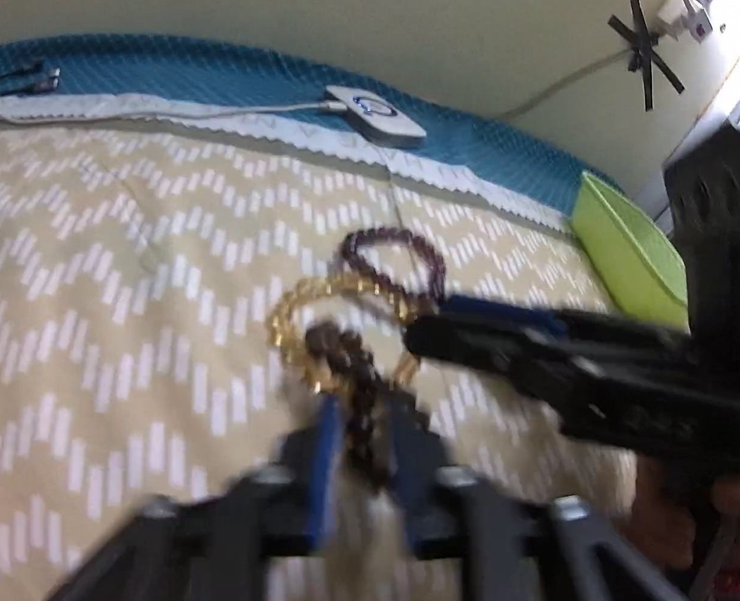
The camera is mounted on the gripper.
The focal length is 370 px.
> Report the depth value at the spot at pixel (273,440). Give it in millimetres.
Around 110 millimetres.
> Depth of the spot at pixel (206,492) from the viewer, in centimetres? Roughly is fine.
Around 9 centimetres.
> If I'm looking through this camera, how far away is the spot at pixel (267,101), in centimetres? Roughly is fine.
Around 26 centimetres.
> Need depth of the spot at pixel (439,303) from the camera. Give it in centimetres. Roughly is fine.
Around 18 centimetres.
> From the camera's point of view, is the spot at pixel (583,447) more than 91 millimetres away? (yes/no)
Yes.
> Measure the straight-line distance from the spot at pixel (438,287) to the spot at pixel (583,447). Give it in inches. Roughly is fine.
Around 4 inches.
